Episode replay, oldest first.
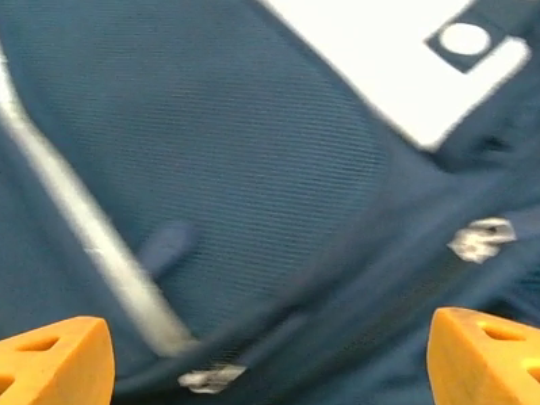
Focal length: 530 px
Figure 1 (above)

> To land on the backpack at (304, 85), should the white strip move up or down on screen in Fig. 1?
up
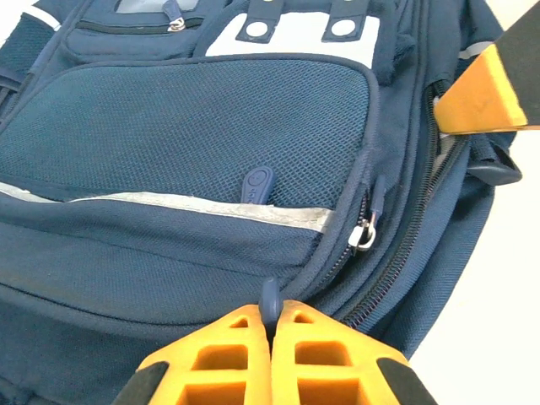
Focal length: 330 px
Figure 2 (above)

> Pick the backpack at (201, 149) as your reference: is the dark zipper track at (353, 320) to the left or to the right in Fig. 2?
right
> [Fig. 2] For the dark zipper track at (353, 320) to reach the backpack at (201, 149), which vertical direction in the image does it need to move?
up
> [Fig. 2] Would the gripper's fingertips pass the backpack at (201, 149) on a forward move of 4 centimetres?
no
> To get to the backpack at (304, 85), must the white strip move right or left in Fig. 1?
right
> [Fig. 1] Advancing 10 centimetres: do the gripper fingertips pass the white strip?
yes
